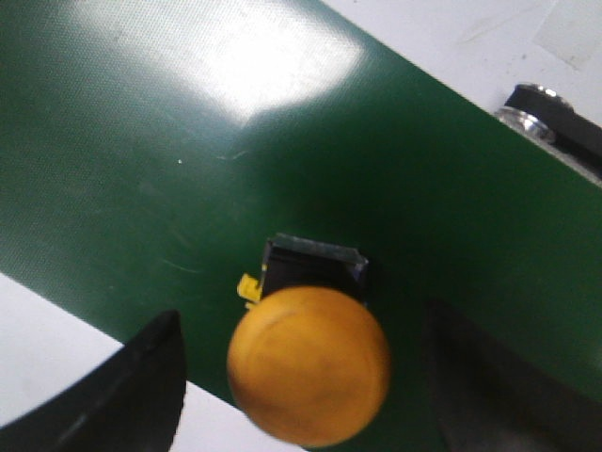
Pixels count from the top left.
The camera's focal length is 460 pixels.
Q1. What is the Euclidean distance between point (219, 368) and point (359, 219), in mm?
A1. Straight line: 80 mm.

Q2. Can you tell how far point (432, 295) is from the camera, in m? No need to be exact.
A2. Close to 0.18 m.

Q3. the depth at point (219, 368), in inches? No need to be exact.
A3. Maybe 7 in.

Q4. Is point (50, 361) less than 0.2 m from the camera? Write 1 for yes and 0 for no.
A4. 0

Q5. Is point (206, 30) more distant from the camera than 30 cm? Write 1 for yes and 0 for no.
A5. 0

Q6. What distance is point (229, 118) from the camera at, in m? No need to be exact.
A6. 0.17 m or so.

